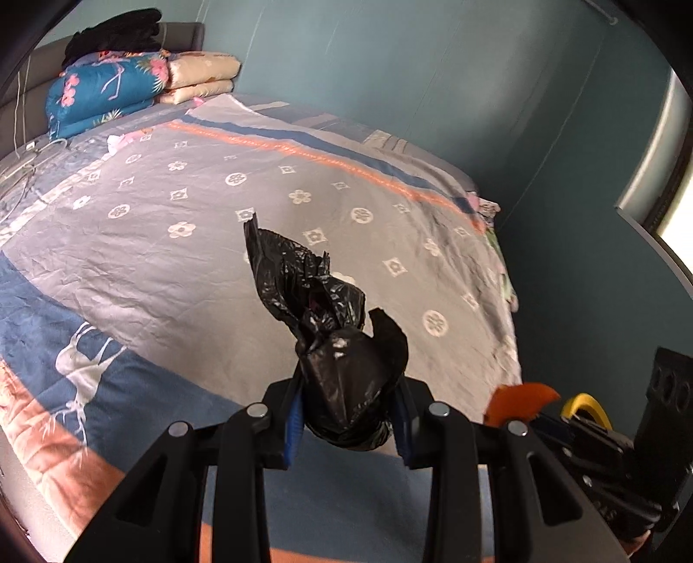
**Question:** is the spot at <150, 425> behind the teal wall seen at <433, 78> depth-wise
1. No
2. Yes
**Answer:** 1.

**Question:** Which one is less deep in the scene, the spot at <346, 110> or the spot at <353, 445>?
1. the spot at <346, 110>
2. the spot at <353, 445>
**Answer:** 2.

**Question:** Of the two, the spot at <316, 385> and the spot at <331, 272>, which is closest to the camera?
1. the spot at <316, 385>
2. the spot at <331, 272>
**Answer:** 1.

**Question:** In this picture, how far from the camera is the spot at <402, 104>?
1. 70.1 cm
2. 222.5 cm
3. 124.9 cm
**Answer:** 3.

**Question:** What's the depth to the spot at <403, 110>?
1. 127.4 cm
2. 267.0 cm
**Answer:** 1.

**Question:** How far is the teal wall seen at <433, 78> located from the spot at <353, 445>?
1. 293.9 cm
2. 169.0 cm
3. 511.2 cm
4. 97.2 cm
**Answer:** 2.

